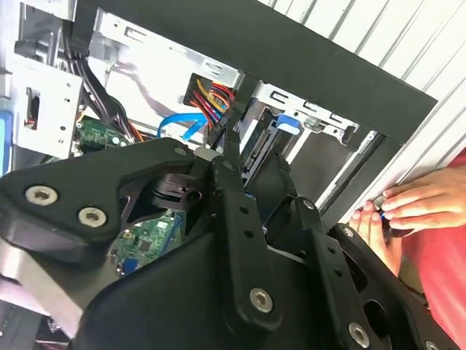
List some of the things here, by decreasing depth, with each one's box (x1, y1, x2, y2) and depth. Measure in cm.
- green circuit board: [111, 210, 185, 276]; 46.1 cm
- green circuit board: [76, 117, 127, 154]; 34.6 cm
- blue flat cable: [181, 120, 207, 141]; 29.9 cm
- blue flat cable: [157, 113, 205, 138]; 23.9 cm
- black cable bundle: [63, 20, 142, 142]; 22.7 cm
- silver metal bracket: [254, 83, 359, 143]; 20.7 cm
- multicolored wire bundle: [190, 79, 234, 130]; 20.2 cm

